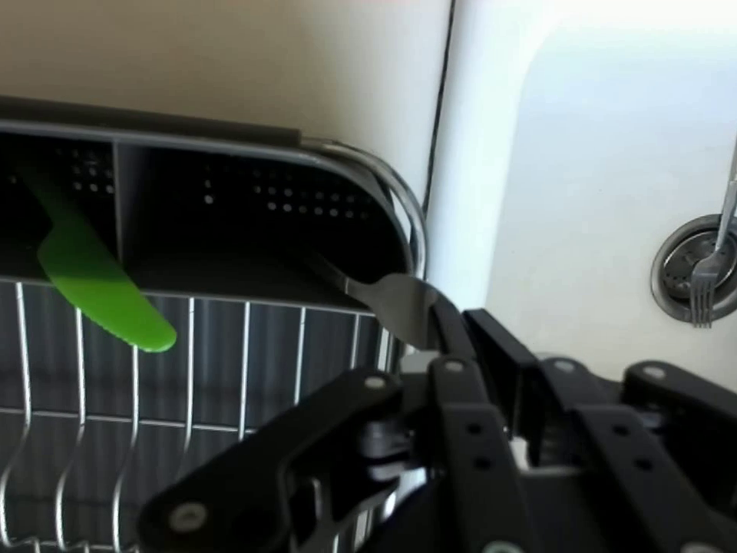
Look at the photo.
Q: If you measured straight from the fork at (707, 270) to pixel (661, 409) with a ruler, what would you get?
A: Roughly 51.8 cm.
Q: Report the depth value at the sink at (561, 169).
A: Roughly 51.2 cm.
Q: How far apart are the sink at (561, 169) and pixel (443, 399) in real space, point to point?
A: Roughly 44.7 cm.
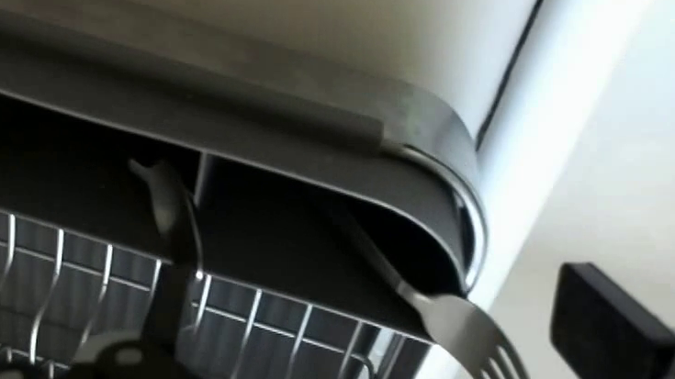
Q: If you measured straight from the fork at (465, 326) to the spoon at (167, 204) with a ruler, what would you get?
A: Roughly 11.5 cm.
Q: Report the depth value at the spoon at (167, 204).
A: Roughly 25.0 cm.
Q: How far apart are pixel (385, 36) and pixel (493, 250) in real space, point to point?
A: Roughly 13.8 cm.
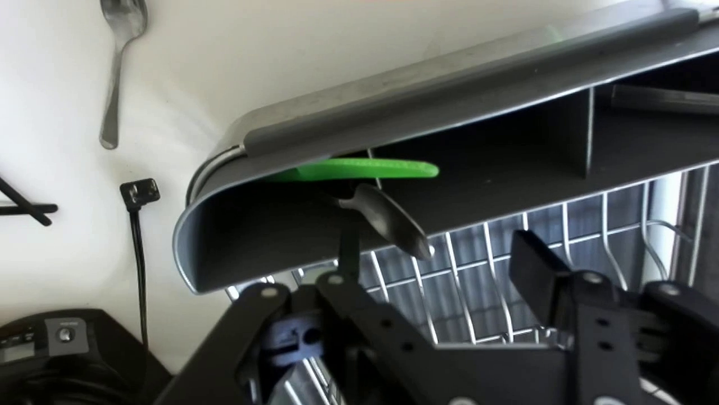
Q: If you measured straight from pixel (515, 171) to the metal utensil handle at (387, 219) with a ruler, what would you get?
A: Roughly 7.4 cm.
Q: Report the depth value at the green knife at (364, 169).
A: Roughly 17.8 cm.
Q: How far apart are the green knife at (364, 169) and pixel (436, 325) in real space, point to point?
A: Roughly 23.9 cm.
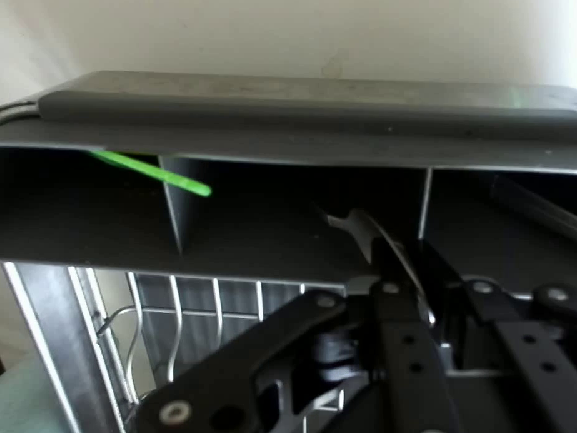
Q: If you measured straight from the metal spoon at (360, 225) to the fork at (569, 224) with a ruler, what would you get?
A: Roughly 8.2 cm.
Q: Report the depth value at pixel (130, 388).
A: Roughly 37.9 cm.
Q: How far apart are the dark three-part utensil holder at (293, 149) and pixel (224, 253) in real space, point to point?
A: Roughly 5.9 cm.
